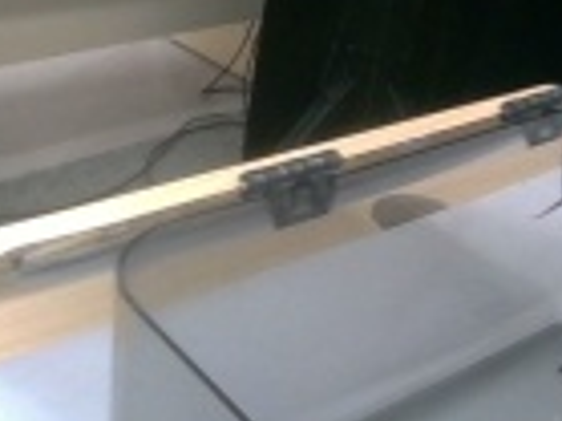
The depth of pixel (475, 2) exceeds that of pixel (466, 139) by 1.25 m.
The straight-line distance between pixel (446, 265) and pixel (212, 342) is 0.09 m.
Of pixel (212, 342) and pixel (446, 265), the one farther from the camera is pixel (446, 265).
Of pixel (99, 119) and pixel (192, 410), nearest the camera position is pixel (192, 410).
The vector from pixel (99, 119) to pixel (475, 2) has a length of 0.84 m.
Taking depth into account, pixel (192, 410) and pixel (466, 139) are 0.14 m apart.
The image puts pixel (531, 163) at a depth of 0.29 m.
